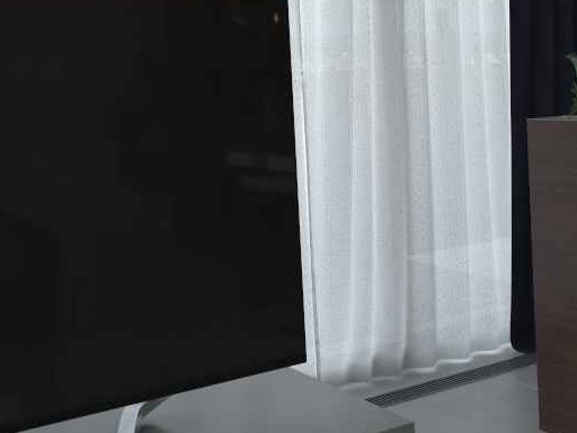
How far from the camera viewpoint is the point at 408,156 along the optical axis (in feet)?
12.1

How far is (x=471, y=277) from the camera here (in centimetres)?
390

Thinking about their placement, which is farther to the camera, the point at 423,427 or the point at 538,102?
the point at 538,102

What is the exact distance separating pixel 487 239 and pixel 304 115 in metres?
0.96

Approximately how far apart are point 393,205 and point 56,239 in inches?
82.3

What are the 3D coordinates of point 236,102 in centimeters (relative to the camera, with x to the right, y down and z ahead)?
(-9, -21, 181)

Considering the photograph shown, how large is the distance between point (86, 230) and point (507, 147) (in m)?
2.47

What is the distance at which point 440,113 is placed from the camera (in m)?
3.74

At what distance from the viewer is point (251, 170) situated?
1844 millimetres

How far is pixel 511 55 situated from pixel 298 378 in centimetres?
210

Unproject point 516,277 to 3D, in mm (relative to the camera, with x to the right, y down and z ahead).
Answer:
(903, 244, 3917)

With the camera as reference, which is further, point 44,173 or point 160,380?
point 160,380

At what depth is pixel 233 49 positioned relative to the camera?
5.91 feet

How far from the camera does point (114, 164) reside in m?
1.71

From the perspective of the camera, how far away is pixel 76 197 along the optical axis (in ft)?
5.54

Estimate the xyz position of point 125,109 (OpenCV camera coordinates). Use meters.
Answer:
(-0.27, -0.18, 1.71)

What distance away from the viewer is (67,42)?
1.65 meters

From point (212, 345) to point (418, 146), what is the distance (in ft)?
6.56

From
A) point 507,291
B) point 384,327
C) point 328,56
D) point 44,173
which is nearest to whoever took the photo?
point 44,173

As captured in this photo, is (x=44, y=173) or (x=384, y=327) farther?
(x=384, y=327)

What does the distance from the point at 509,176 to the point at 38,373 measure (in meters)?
2.55

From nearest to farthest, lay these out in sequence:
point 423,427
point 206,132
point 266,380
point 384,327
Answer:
point 206,132, point 266,380, point 423,427, point 384,327

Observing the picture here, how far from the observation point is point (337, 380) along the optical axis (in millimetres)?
3593
